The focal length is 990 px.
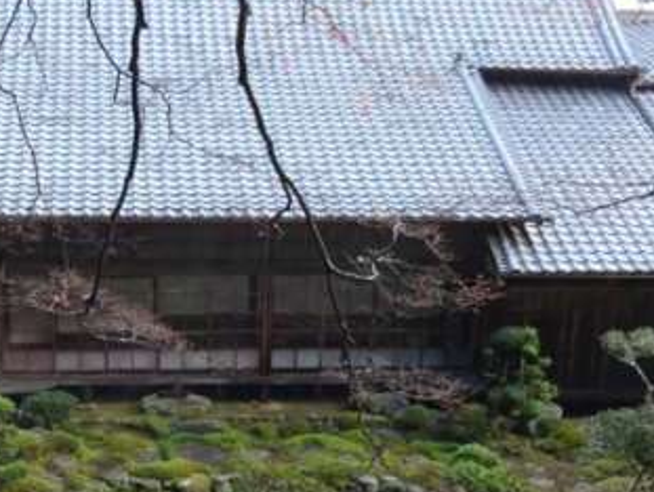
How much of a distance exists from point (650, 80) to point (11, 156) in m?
11.1

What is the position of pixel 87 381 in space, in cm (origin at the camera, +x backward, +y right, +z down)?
(-1332, -331, 187)

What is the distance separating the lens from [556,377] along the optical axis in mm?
14053

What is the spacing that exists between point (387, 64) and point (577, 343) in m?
5.33

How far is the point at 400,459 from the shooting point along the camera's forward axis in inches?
469

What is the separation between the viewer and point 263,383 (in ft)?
45.5

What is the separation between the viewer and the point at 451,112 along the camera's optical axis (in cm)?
1548

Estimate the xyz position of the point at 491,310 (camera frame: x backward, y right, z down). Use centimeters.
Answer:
(-1396, 221, 90)

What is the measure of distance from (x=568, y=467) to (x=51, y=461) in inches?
244

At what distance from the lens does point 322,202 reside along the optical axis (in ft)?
43.4

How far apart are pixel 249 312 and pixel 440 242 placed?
9.26 feet

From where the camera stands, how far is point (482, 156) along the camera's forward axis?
1464cm

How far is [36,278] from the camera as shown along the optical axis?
42.8ft

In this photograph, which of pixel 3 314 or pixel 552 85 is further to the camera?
pixel 552 85

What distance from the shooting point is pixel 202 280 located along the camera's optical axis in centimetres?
1392

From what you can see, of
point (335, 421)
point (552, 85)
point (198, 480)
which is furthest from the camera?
point (552, 85)

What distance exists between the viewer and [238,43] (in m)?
2.84

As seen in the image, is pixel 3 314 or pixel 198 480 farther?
pixel 3 314

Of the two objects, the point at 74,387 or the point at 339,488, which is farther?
the point at 74,387

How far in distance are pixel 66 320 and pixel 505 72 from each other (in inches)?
318

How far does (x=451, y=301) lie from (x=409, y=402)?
1.57 m

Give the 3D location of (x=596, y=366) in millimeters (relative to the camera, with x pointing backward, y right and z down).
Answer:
(-14189, 3661, 1689)

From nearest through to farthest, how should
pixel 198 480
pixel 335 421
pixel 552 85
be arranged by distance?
pixel 198 480
pixel 335 421
pixel 552 85
